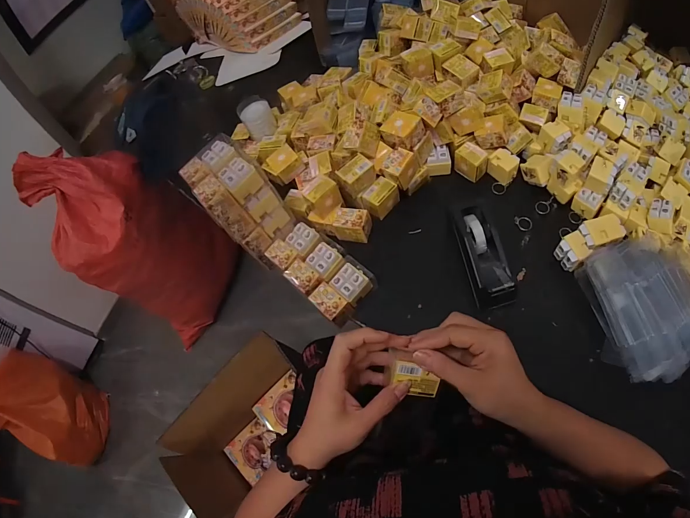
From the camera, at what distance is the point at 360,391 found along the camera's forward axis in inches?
14.55

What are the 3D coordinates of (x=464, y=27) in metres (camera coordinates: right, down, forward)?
(0.186, -0.412, 0.508)

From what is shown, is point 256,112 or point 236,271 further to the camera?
point 236,271

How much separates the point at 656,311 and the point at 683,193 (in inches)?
8.71

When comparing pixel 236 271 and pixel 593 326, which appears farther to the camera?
pixel 236 271

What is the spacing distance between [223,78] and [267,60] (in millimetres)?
134

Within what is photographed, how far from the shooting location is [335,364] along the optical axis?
307 mm

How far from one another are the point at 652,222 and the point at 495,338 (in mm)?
383

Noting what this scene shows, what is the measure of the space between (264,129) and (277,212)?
215 mm

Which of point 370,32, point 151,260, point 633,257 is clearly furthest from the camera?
point 151,260

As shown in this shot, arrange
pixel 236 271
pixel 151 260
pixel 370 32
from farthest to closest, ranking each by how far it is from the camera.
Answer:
pixel 236 271
pixel 151 260
pixel 370 32

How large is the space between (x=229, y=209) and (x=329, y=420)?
11.51 inches

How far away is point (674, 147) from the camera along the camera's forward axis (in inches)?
15.12

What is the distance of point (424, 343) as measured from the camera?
0.317m

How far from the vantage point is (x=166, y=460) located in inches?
26.97

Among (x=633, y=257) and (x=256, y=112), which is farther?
(x=256, y=112)

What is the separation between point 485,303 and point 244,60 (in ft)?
3.065

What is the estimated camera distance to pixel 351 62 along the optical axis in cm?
71.6

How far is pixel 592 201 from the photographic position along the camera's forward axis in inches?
18.27

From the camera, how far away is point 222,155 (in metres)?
0.470

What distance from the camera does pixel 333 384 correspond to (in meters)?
0.305

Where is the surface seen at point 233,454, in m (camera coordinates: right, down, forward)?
(-0.356, 0.561, 0.916)

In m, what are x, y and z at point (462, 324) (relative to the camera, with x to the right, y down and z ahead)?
(0.107, 0.060, 0.314)
